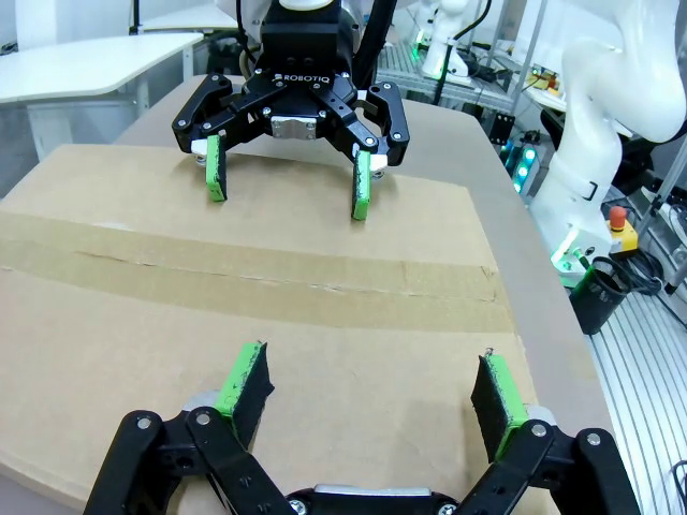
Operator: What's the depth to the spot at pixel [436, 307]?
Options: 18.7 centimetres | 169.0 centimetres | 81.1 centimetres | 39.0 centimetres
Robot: 18.7 centimetres
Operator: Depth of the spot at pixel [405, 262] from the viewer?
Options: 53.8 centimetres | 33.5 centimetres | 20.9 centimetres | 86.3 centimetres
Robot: 20.9 centimetres
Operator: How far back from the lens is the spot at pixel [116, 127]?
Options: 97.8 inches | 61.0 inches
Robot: 61.0 inches
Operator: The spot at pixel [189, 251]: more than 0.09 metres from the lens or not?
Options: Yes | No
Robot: Yes
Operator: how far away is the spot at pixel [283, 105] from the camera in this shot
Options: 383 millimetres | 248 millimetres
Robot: 248 millimetres
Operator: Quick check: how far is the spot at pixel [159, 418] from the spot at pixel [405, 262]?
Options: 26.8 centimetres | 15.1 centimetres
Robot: 15.1 centimetres
